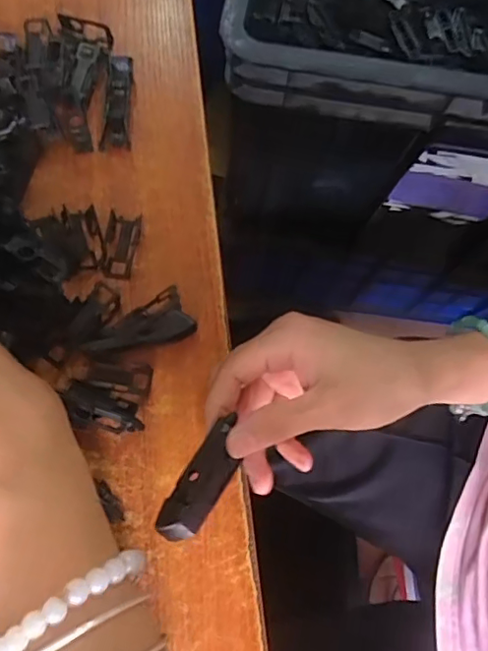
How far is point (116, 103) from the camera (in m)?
0.351
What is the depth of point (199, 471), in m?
0.266
